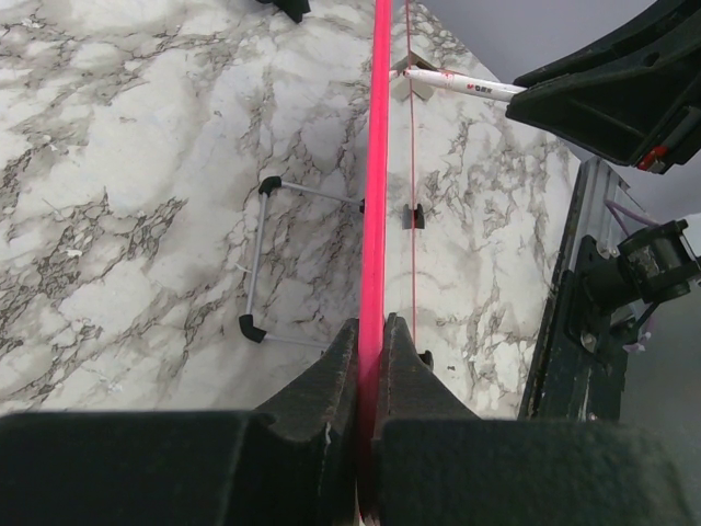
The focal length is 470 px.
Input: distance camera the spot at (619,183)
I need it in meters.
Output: 0.815 m.
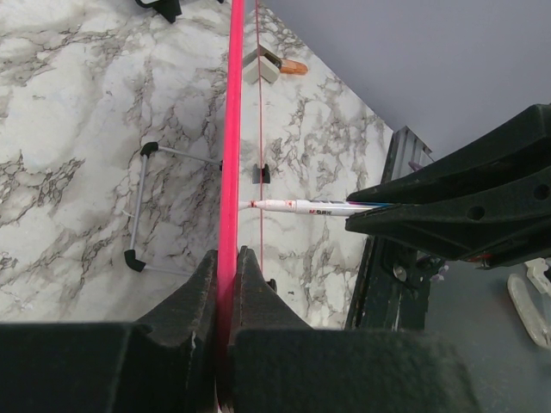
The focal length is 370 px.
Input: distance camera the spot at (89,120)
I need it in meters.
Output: 0.398 m.
